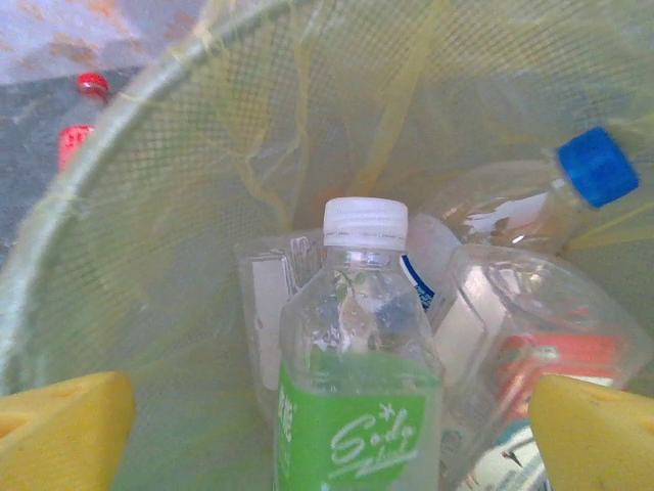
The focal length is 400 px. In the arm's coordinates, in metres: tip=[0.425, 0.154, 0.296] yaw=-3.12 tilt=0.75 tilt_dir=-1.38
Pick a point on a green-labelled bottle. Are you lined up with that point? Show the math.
Green-labelled bottle: pixel (353, 409)
Going straight down, the gripper lands at: (350, 383)
Gap right in the image ≈ 0.001 m
Gap up in the image ≈ -0.008 m
Image right, in the arm's axes = (cos(yaw), sin(yaw)) = (cos(-3.12), sin(-3.12)) = (-1.000, -0.022)
Image up, in the arm's axes = (-sin(yaw), cos(yaw)) = (0.022, -1.000)
Move = gap right · image right + gap up · image up = 0.001 · (-1.000, -0.022) + (-0.008) · (0.022, -1.000) = (-0.001, 0.008) m
Goal = tip + move = (0.425, 0.154) + (-0.001, 0.008) = (0.424, 0.162) m
Distance to move = √((-0.001)² + 0.008²) = 0.008 m
Lined up (within 0.02 m)? 0.008 < 0.02, so yes
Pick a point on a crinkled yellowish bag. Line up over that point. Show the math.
Crinkled yellowish bag: pixel (337, 113)
Going straight down, the gripper lands at: (350, 383)
Gap right in the image ≈ -0.004 m
Gap up in the image ≈ 0.105 m
Image right, in the arm's axes = (cos(yaw), sin(yaw)) = (cos(-3.12), sin(-3.12)) = (-1.000, -0.022)
Image up, in the arm's axes = (-sin(yaw), cos(yaw)) = (0.022, -1.000)
Move = gap right · image right + gap up · image up = -0.004 · (-1.000, -0.022) + 0.105 · (0.022, -1.000) = (0.006, -0.105) m
Goal = tip + move = (0.425, 0.154) + (0.006, -0.105) = (0.431, 0.049) m
Distance to move = √(0.006² + (-0.105)²) = 0.105 m
Lined up to begin with (within 0.02 m)? 0.105 ≥ 0.02, so no
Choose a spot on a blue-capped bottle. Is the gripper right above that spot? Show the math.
Blue-capped bottle: pixel (531, 205)
Going straight down, the gripper lands at: (350, 383)
Gap right in the image ≈ 0.072 m
Gap up in the image ≈ 0.067 m
Image right, in the arm's axes = (cos(yaw), sin(yaw)) = (cos(-3.12), sin(-3.12)) = (-1.000, -0.022)
Image up, in the arm's axes = (-sin(yaw), cos(yaw)) = (0.022, -1.000)
Move = gap right · image right + gap up · image up = 0.072 · (-1.000, -0.022) + 0.067 · (0.022, -1.000) = (-0.071, -0.069) m
Goal = tip + move = (0.425, 0.154) + (-0.071, -0.069) = (0.354, 0.085) m
Distance to move = √((-0.071)² + (-0.069)²) = 0.099 m
Lined up (within 0.02 m)? 0.099 ≥ 0.02, so no
